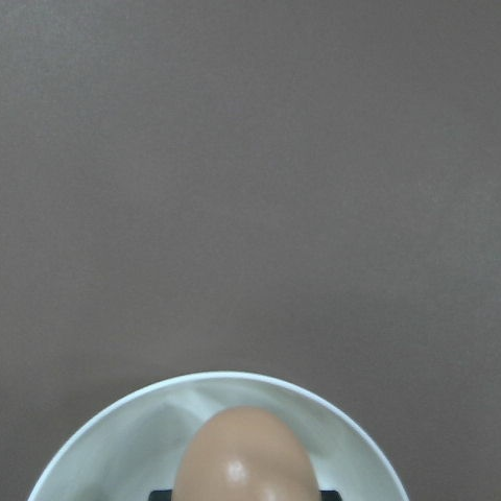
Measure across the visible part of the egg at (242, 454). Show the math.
Physical size ≈ 3.5 cm
Edge pixels: (185, 454), (307, 454)
Size in the image = 307 - 185 = 122 px
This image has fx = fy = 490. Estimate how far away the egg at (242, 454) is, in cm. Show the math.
Distance = focal length · physical size / size in the image = 490 · 3.5 / 122 = 14.1 cm
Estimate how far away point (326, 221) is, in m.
0.19
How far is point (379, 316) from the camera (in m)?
0.19
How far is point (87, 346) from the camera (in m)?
0.18
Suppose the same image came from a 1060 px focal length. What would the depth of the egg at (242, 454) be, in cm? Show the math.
Distance = focal length · physical size / size in the image = 1060 · 3.5 / 122 = 30.4 cm
